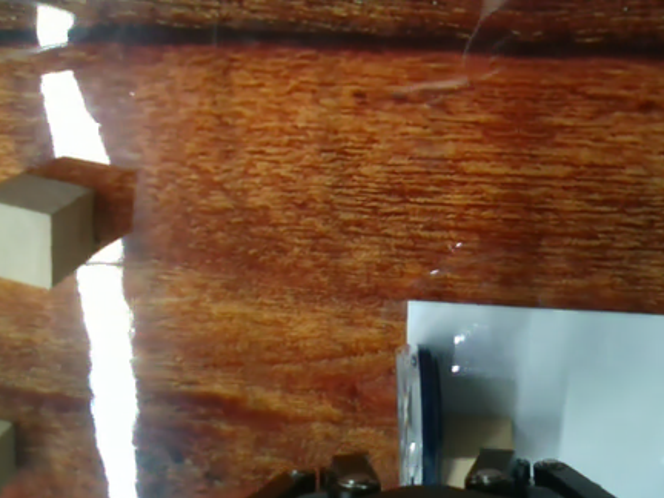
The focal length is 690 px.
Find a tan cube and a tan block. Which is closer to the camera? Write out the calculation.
Tan cube: at (33, 212), depth ≈ 25.1 cm
Tan block: at (472, 432), depth ≈ 29.6 cm
Comparison: 25.1 < 29.6
Closer to the camera: tan cube
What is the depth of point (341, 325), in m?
0.29
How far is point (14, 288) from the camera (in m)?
0.30
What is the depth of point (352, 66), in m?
0.25
